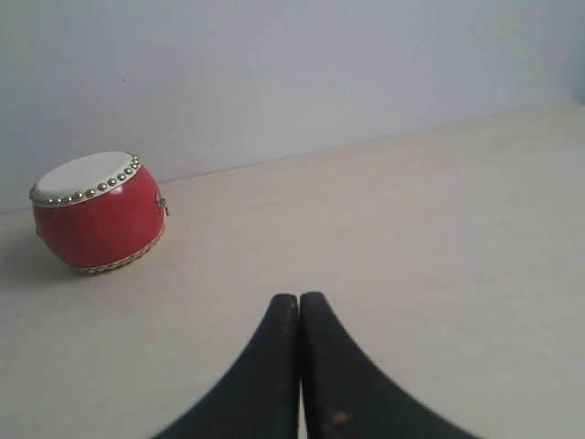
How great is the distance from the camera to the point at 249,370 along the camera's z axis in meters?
0.08

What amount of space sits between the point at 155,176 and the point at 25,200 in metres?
0.21

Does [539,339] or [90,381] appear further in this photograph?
[90,381]

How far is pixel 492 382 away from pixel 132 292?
0.35 meters

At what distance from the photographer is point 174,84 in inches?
25.13

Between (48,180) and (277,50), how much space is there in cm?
33.1

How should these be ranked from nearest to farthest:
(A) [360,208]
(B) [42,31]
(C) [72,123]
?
1. (A) [360,208]
2. (B) [42,31]
3. (C) [72,123]

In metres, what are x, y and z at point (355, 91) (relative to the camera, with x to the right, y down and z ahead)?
(0.093, -0.161, 0.655)

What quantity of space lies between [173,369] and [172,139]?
0.39 m

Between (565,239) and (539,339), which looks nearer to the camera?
(539,339)

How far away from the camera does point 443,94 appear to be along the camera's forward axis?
66.5 centimetres

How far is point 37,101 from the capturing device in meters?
0.64

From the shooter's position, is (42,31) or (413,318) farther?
(42,31)

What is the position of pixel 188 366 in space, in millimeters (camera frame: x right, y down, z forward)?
(-84, 136, 374)

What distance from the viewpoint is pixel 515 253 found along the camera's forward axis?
41.5 cm

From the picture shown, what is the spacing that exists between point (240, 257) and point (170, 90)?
29.0 cm

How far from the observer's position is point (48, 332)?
448 mm

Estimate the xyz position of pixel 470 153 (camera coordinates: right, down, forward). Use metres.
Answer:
(0.236, -0.064, 0.598)

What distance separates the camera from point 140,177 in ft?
1.68

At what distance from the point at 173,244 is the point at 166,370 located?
0.19m

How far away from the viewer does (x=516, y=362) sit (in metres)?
0.32

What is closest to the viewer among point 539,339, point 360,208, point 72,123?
point 539,339

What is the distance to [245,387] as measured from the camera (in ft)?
0.25
